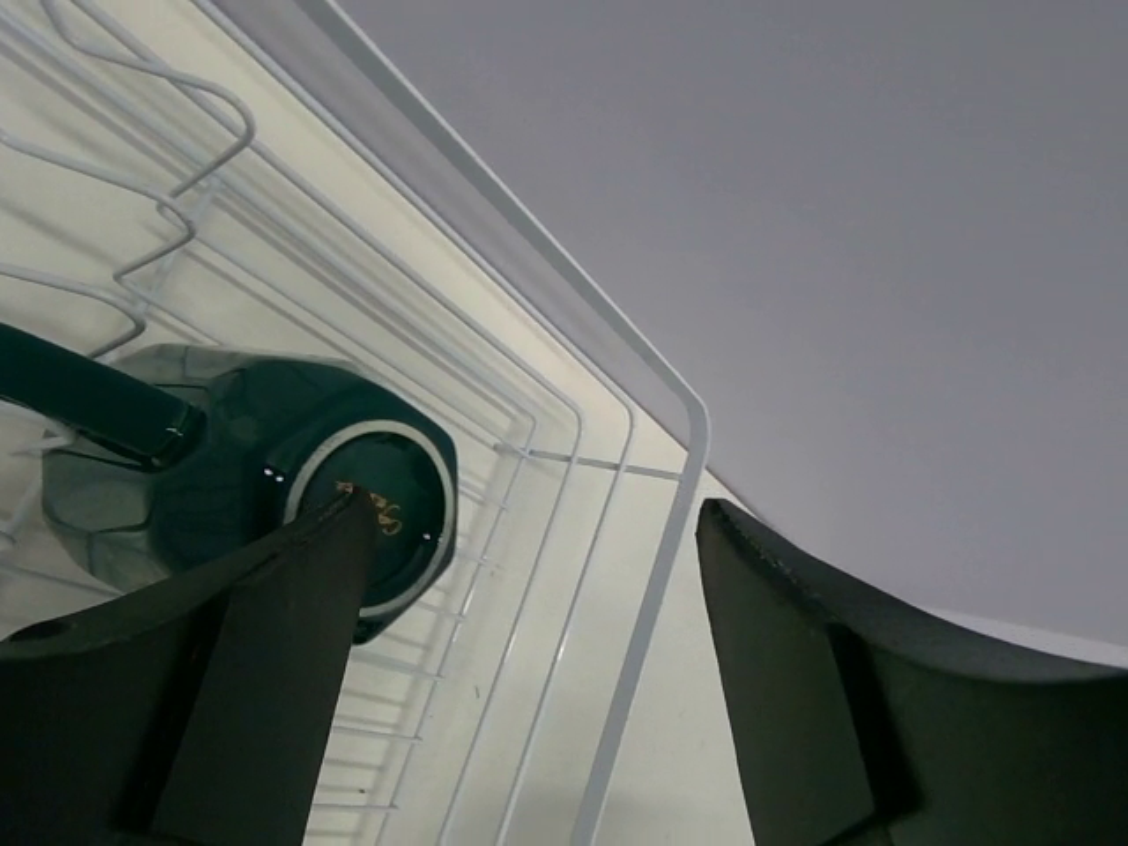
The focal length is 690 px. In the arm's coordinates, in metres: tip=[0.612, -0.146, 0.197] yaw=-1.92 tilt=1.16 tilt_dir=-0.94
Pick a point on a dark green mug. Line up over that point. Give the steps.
Dark green mug: at (208, 445)
Where the gripper would land: (430, 496)
Gap right in the picture ≈ -0.043 m
Gap up in the picture ≈ 0.013 m
Picture right, in the arm's axes = (cos(yaw), sin(yaw)) = (cos(-1.92), sin(-1.92)) = (-0.342, -0.940)
Picture up, in the arm's axes = (-sin(yaw), cos(yaw)) = (0.940, -0.342)
Move = gap right * picture right + gap up * picture up = -0.043 * (-0.342, -0.940) + 0.013 * (0.940, -0.342) = (0.027, 0.036) m
Target = tip + move = (0.612, -0.146) + (0.027, 0.036) = (0.639, -0.110) m
Length of the move = sqrt(0.027^2 + 0.036^2) = 0.045 m
Lined up before moving (within 0.02 m)? 0.045 >= 0.02, so no
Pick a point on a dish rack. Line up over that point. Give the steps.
Dish rack: at (185, 201)
Where the gripper would land: (430, 496)
Gap right in the picture ≈ -0.004 m
Gap up in the picture ≈ 0.098 m
Picture right, in the arm's axes = (cos(yaw), sin(yaw)) = (cos(-1.92), sin(-1.92)) = (-0.342, -0.940)
Picture up, in the arm's axes = (-sin(yaw), cos(yaw)) = (0.940, -0.342)
Move = gap right * picture right + gap up * picture up = -0.004 * (-0.342, -0.940) + 0.098 * (0.940, -0.342) = (0.093, -0.030) m
Target = tip + move = (0.612, -0.146) + (0.093, -0.030) = (0.705, -0.176) m
Length of the move = sqrt(0.093^2 + (-0.030)^2) = 0.098 m
Lined up before moving (within 0.02 m)? 0.098 >= 0.02, so no
